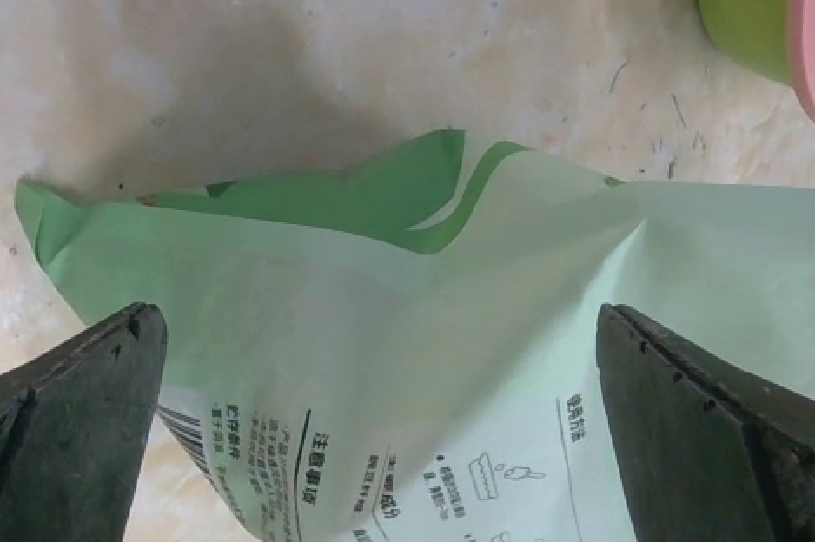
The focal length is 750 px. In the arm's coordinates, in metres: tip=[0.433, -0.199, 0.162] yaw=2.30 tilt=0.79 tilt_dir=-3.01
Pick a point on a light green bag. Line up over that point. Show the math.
Light green bag: at (379, 296)
Going straight down, the gripper lands at: (240, 235)
Gap right in the image ≈ 0.026 m
Gap up in the image ≈ -0.013 m
Image right, in the arm's axes = (cos(yaw), sin(yaw)) = (cos(2.30), sin(2.30)) = (-0.666, 0.746)
Image up, in the arm's axes = (-sin(yaw), cos(yaw)) = (-0.746, -0.666)
Move = gap right × image right + gap up × image up = 0.026 × (-0.666, 0.746) + (-0.013) × (-0.746, -0.666) = (-0.008, 0.028) m
New position = tip + move = (0.433, -0.199) + (-0.008, 0.028) = (0.425, -0.171) m
Length of the move = √((-0.008)² + 0.028²) = 0.029 m
Already lined up (within 0.02 m)? 0.029 ≥ 0.02, so no
